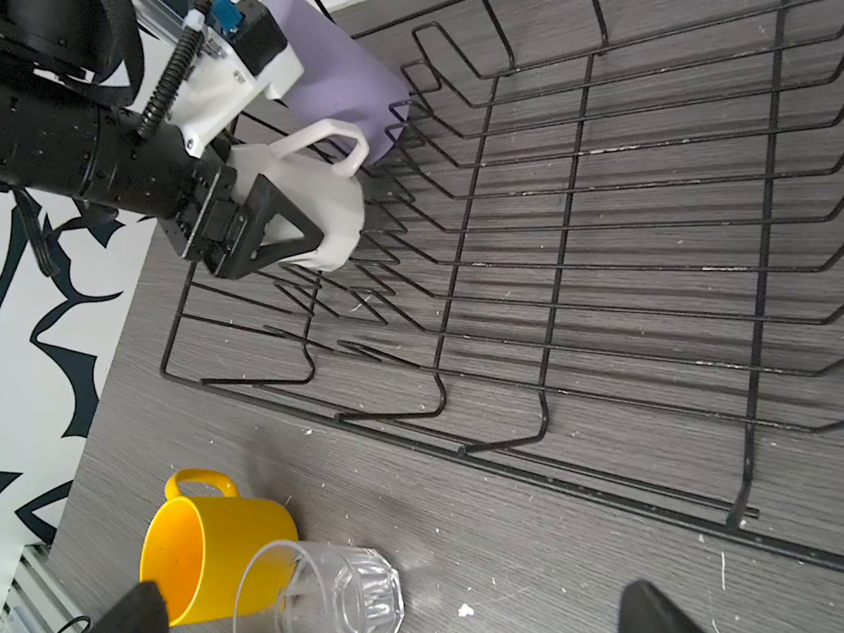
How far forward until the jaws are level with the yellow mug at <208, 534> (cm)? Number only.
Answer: 19.0
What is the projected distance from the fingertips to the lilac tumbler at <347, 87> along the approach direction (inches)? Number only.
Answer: 14.2
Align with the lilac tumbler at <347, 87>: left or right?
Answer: left
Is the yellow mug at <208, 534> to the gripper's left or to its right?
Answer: left
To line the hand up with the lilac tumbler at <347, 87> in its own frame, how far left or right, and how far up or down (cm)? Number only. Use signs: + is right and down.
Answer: [-4.3, -5.3]
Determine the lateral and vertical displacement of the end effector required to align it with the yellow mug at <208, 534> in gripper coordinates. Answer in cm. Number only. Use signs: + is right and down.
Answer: [-13.3, 19.9]
